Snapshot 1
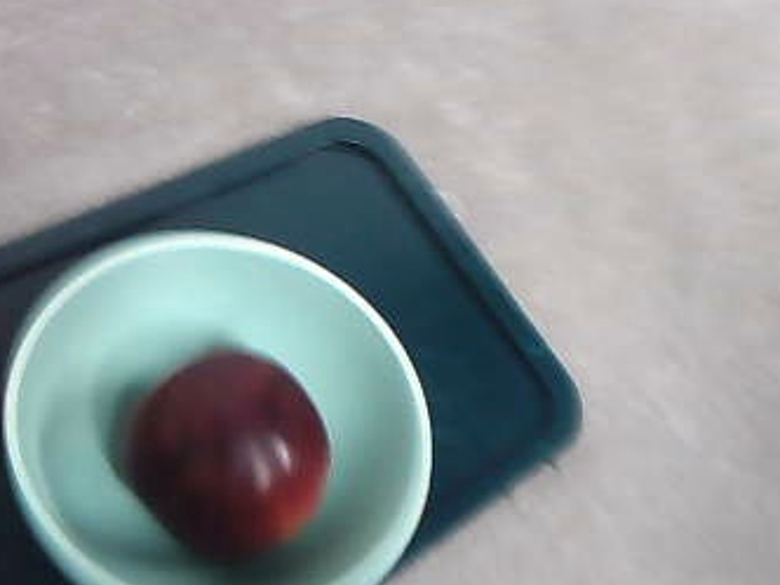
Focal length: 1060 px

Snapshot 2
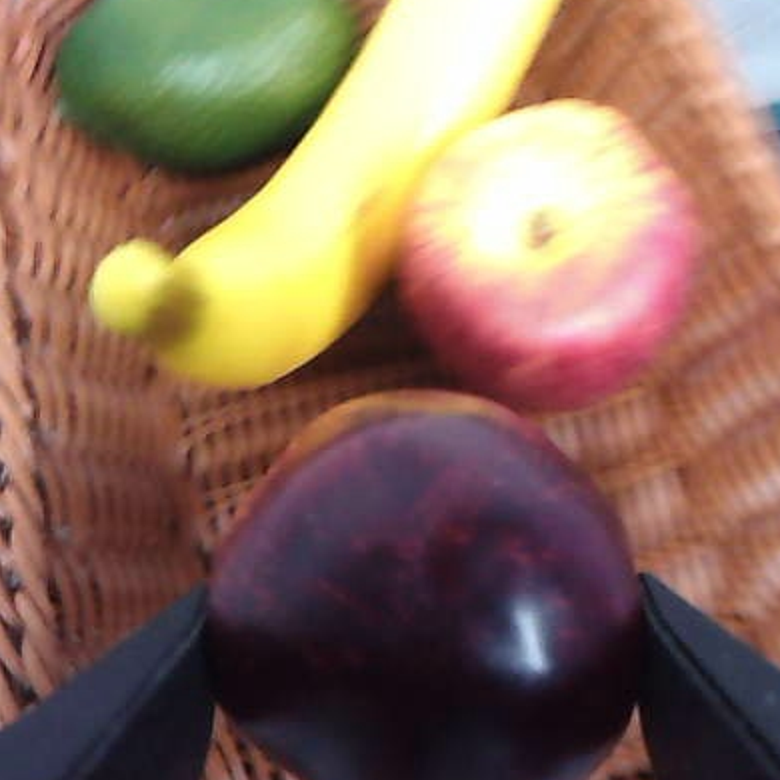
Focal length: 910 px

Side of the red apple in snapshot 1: left.
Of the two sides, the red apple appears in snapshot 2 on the right.
